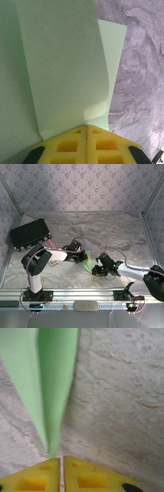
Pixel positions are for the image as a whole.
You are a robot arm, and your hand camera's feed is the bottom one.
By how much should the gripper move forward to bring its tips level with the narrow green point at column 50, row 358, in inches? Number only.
0.7
